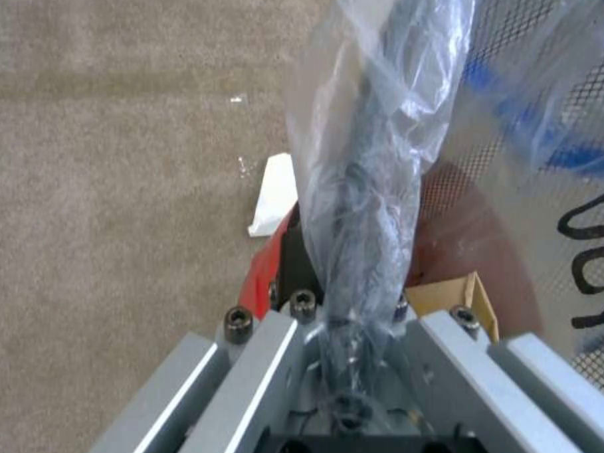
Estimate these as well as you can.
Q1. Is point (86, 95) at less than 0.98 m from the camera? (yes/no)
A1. yes

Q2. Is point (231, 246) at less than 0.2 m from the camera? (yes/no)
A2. no

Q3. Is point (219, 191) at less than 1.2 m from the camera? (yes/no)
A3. yes

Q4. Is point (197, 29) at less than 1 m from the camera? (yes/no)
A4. yes

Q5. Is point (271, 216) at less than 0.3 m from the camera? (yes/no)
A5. no

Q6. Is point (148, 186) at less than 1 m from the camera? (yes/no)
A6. yes

